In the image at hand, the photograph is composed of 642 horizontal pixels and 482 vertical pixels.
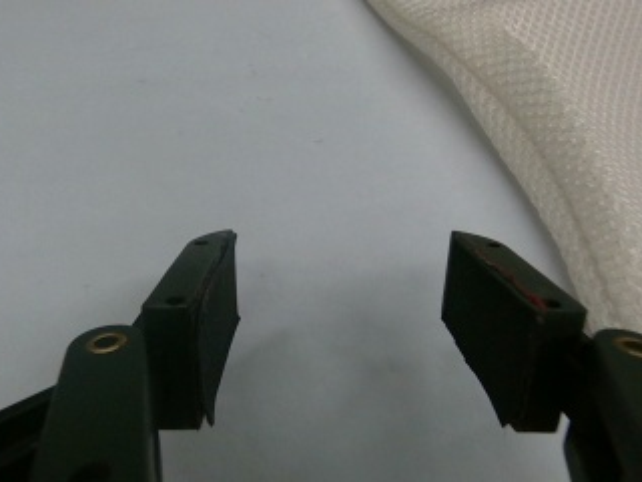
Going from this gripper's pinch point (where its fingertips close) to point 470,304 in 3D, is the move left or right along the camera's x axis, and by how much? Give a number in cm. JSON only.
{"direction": "right", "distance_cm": 2.6}

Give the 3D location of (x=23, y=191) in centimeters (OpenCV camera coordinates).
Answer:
(-10.0, -1.6, 14.0)

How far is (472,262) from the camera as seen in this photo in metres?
0.09

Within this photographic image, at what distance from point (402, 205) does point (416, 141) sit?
0.03 m

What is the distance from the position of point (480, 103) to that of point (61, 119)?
160 millimetres

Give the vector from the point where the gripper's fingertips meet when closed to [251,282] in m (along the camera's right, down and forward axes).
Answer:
(-0.024, 0.005, 0.013)

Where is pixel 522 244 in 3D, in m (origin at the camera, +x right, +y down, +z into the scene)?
(0.065, 0.001, 0.144)

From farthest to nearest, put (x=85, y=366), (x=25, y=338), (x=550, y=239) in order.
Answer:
1. (x=550, y=239)
2. (x=25, y=338)
3. (x=85, y=366)

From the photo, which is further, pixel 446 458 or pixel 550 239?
pixel 550 239

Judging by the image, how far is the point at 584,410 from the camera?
6.7cm

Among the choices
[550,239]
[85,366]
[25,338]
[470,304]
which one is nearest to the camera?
[85,366]

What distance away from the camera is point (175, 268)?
8.1 cm

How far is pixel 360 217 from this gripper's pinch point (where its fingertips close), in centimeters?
3.6

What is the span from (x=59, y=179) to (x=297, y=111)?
91 mm

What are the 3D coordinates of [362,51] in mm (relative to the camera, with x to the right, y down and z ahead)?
(19, -88, 203)

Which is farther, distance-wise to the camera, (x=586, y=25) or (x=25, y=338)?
(x=586, y=25)

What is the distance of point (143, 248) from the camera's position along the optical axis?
0.429 ft

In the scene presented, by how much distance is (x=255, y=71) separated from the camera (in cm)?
18.8

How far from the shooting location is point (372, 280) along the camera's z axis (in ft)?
0.43

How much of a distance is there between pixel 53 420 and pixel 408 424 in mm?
82

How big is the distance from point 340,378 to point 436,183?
80mm

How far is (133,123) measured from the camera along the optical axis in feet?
0.54

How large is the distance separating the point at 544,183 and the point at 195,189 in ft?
0.38

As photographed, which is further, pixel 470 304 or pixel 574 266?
pixel 574 266

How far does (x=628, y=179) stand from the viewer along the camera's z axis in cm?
15.1

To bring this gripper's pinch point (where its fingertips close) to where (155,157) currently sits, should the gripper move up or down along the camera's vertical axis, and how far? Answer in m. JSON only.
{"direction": "up", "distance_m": 0.037}

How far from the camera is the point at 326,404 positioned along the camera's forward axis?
0.11 meters
